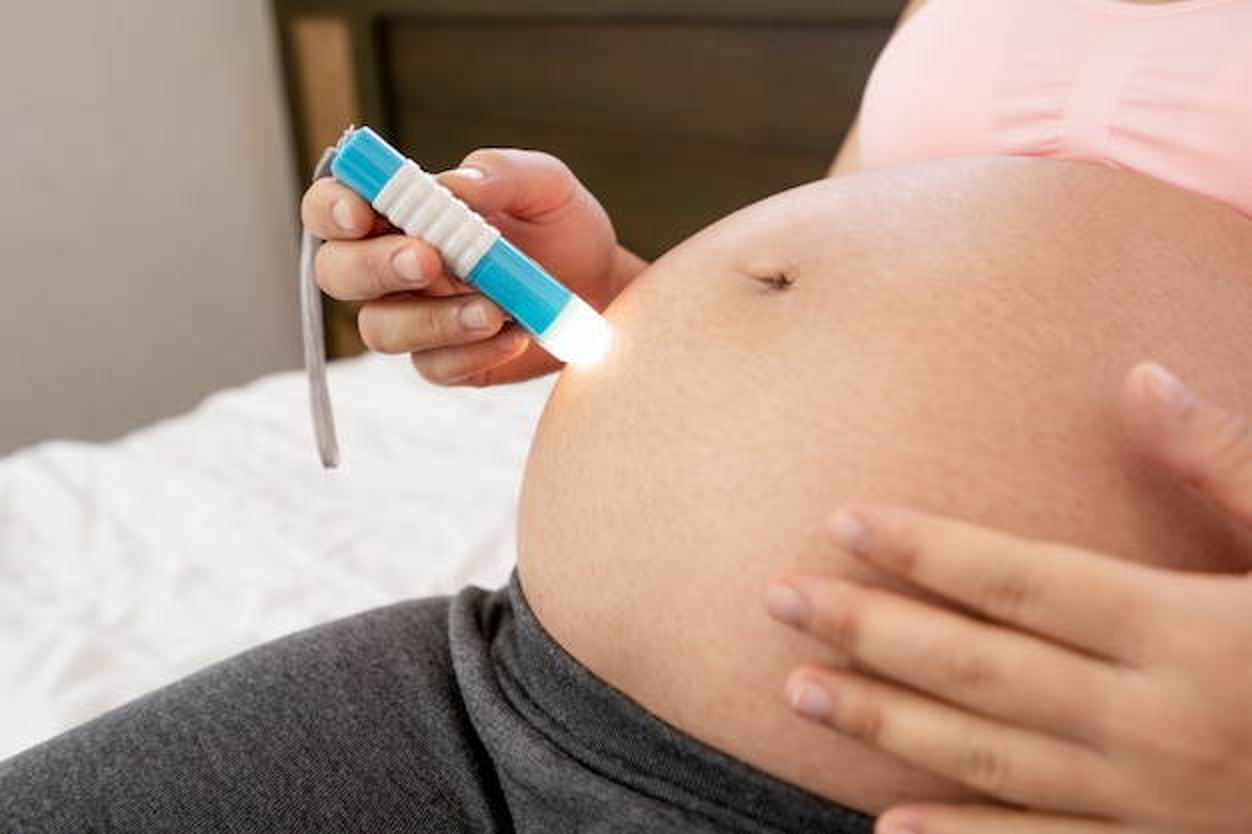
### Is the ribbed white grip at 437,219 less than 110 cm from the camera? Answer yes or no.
Yes.

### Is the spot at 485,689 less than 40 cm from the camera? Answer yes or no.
No.

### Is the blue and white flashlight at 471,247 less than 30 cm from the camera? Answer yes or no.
No.

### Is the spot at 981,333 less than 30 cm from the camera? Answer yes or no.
No.

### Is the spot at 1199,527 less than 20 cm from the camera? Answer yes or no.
No.

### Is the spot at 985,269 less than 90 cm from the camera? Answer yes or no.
Yes.

